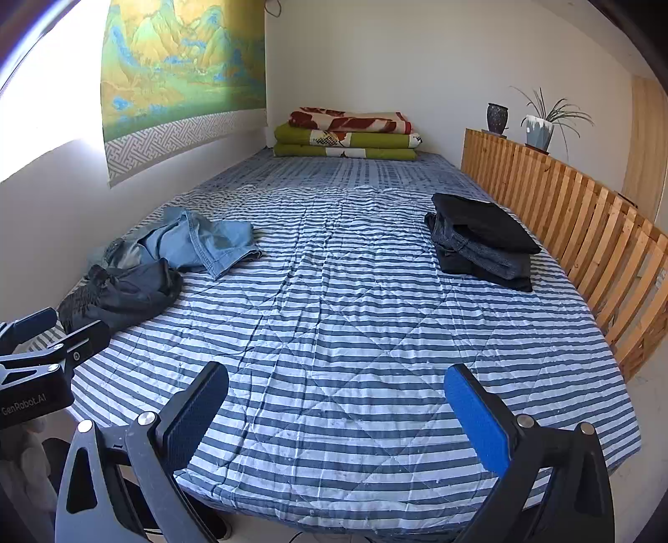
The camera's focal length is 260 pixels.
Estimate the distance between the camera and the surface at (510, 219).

483 millimetres

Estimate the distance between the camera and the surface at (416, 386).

297 millimetres

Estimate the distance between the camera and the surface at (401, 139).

1219 millimetres

